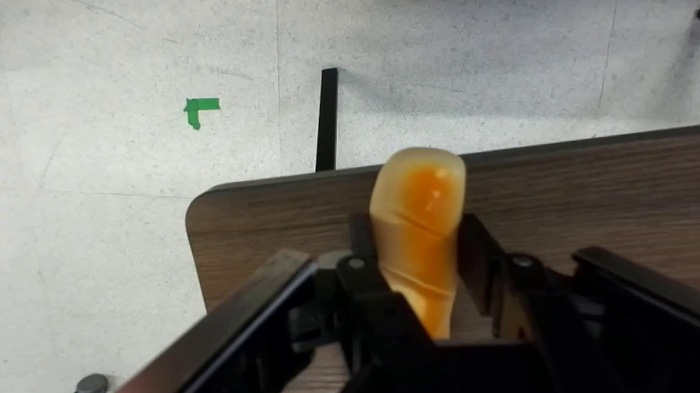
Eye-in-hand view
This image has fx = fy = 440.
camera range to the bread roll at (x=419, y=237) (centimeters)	16.4
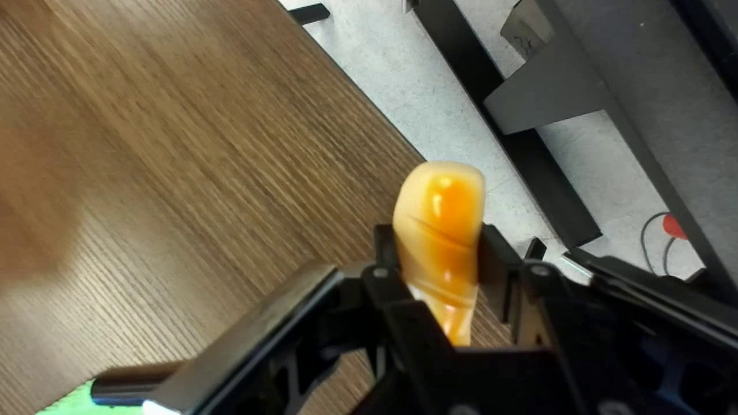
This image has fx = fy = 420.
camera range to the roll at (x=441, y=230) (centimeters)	16.0
